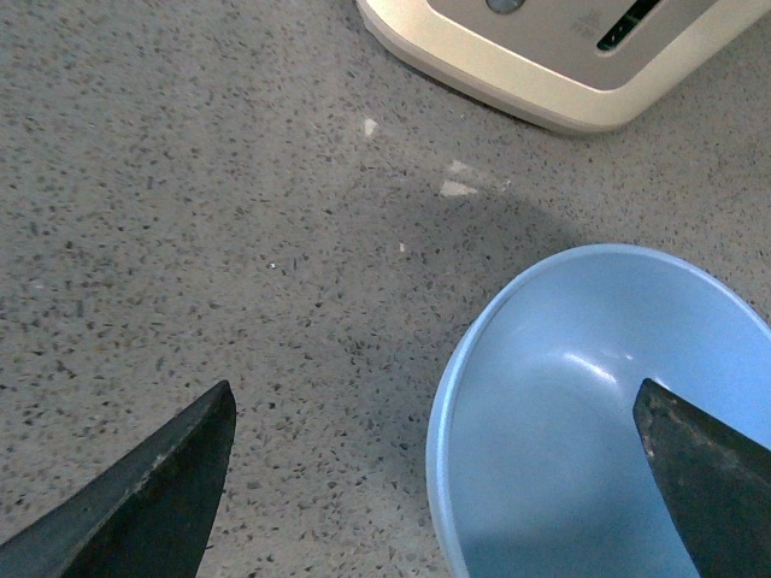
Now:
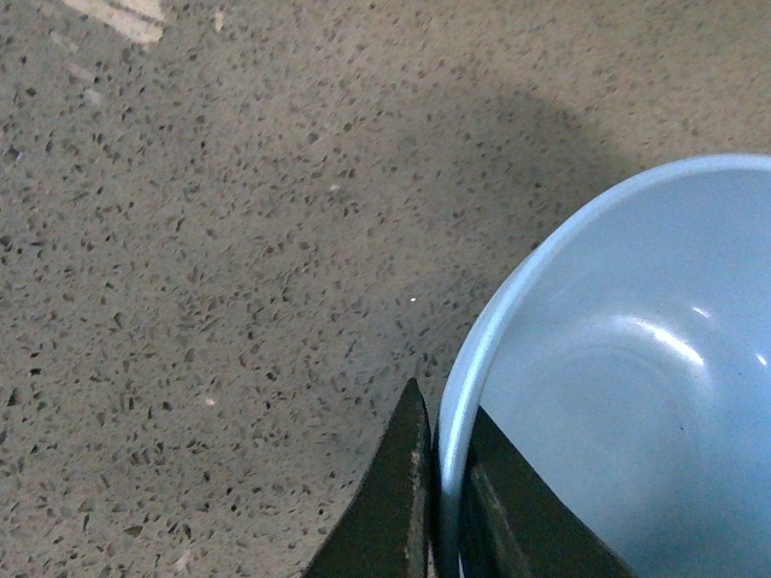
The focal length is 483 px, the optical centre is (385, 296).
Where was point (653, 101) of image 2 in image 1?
out of view
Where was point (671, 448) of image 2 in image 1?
out of view
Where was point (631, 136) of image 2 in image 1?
out of view
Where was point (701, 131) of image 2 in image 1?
out of view
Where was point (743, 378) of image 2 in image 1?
out of view
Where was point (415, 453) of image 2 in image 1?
on the gripper
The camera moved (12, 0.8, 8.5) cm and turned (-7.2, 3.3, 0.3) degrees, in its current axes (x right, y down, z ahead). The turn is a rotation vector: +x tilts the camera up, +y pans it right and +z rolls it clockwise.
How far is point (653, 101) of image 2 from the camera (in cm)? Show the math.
Match in image 1: out of view, so can't triangulate
Estimated depth ≈ 18.4 cm
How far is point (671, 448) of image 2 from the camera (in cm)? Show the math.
Match in image 1: out of view, so can't triangulate
Estimated depth ≈ 13.4 cm
